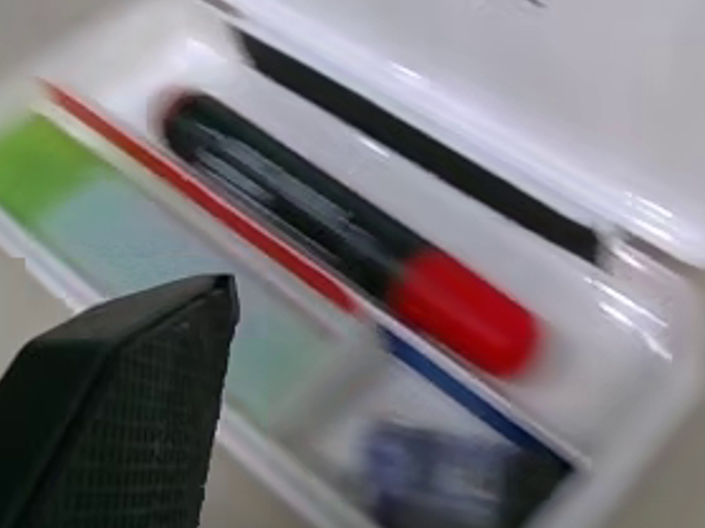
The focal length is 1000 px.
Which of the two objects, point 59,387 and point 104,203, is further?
point 104,203

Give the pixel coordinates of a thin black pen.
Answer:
(410,147)

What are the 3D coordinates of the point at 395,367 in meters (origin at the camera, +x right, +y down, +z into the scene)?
(0.010, 0.023, 0.230)

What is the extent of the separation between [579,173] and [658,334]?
0.143 feet

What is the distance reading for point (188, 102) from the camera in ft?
0.91

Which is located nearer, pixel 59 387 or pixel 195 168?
pixel 59 387

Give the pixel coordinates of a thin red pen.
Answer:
(200, 195)

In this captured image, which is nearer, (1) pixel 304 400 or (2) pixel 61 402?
(2) pixel 61 402

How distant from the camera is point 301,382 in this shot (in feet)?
0.76

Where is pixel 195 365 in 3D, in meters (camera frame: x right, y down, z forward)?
(-0.014, 0.009, 0.093)

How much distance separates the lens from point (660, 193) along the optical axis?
0.727 ft

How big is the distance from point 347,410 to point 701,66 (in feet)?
0.35

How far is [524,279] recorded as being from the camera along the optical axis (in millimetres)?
238

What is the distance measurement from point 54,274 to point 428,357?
3.92 inches

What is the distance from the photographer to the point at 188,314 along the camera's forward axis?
92 mm

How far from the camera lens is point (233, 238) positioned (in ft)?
0.82

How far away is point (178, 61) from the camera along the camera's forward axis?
1.016 ft

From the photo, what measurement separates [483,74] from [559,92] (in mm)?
23

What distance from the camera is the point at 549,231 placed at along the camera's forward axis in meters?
0.24

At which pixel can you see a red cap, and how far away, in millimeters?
(456, 306), 224 millimeters
